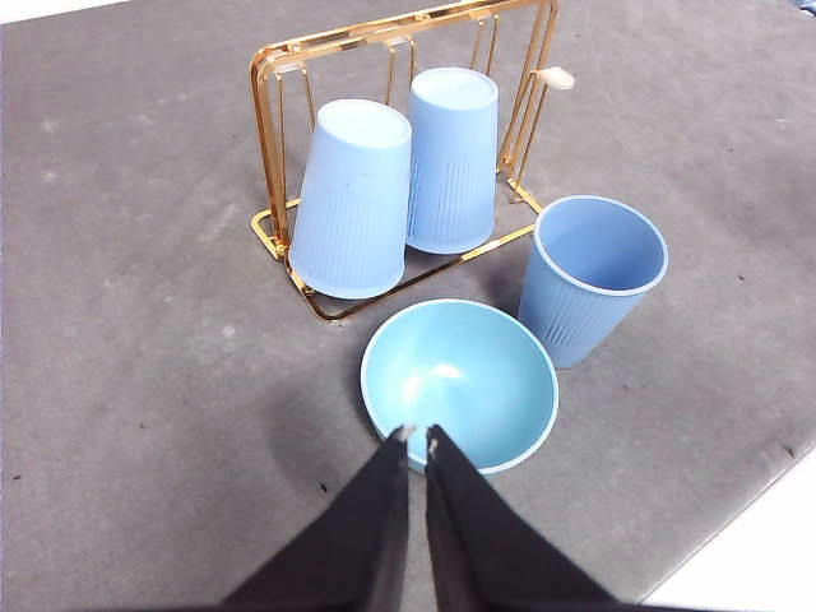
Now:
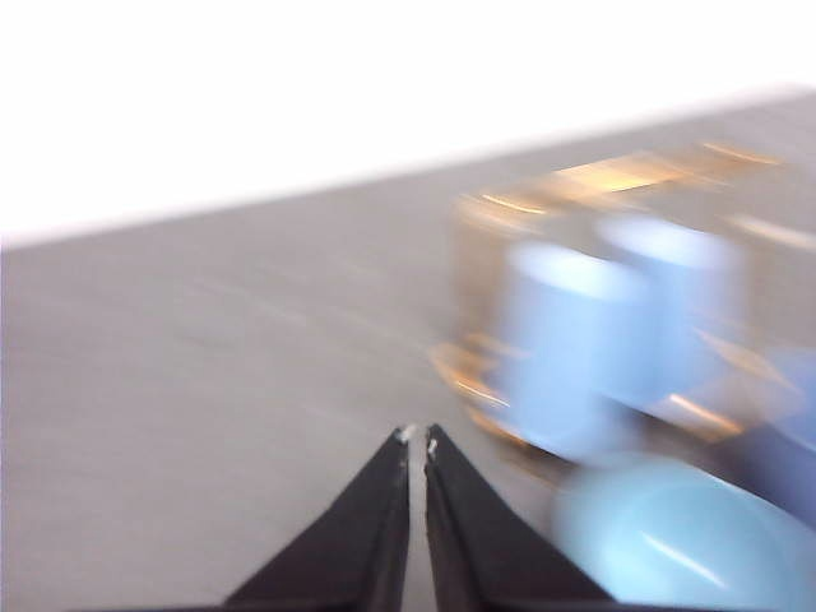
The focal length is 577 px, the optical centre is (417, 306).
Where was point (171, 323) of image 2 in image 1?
out of view
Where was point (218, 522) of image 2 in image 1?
[9, 408]
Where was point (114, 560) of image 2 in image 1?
out of view
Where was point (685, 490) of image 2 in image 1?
[465, 320]
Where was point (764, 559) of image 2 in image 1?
[525, 368]
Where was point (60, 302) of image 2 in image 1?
out of view
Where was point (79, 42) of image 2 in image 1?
out of view
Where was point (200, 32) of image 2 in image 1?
out of view
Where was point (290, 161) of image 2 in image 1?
out of view
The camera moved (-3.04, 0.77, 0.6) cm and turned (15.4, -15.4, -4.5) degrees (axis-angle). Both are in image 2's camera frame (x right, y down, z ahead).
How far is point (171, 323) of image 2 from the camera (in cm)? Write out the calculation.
In image 1: out of view, so can't triangulate
Depth by eye ~ 56.5 cm
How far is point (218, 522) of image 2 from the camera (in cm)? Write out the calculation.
In image 1: (9, 408)
Lens distortion: small
Corrected for the turn = (9, 408) rotated by (-15.4, 15.4, 4.5) degrees = (177, 528)
Parallax in x = 177 - 218 = -41 px
Pixels from centre = 177 - 417 = -240 px
Depth = (focal length * move right - pixels from centre * move ahead) / parallax = (577 * (-3.04) - (-240) * 0.6) / (-41) = (-1754.08 - (-144)) / (-41) = -1610.08 / (-41) = 39.3 cm
